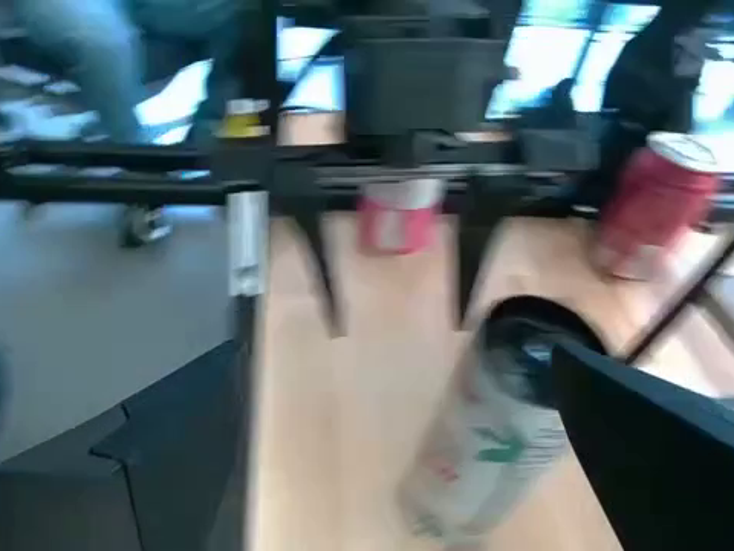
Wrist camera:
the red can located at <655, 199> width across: 6.9cm
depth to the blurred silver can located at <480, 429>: 19.7cm
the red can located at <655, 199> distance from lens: 39.2cm
